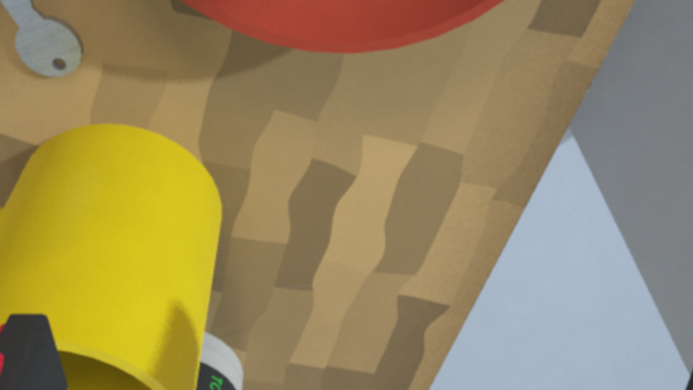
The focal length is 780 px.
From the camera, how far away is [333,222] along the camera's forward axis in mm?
275

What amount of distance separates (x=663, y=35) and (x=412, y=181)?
0.703m

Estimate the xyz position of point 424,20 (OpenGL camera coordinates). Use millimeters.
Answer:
(20, 45, -198)

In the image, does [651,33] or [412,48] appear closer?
[412,48]

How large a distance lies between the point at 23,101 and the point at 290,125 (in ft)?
0.271

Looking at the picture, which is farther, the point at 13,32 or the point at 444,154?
the point at 444,154

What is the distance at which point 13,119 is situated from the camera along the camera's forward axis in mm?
245

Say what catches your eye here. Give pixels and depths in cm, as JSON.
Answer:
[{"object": "key", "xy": [34, 27], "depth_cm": 22.4}, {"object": "mug", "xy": [102, 266], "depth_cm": 19.8}]

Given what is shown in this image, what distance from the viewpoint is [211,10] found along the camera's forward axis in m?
0.192

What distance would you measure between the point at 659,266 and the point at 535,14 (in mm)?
626

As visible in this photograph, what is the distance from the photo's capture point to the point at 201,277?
22.9cm

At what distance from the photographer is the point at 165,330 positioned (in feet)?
0.652

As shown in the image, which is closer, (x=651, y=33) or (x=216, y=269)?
(x=216, y=269)

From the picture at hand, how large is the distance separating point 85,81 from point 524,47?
5.29 inches

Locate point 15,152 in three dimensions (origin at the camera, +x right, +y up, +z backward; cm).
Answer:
(-10.7, 1.4, -25.3)

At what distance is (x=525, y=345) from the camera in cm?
130.7

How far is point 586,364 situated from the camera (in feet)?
4.406

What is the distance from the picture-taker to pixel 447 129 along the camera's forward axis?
253 millimetres
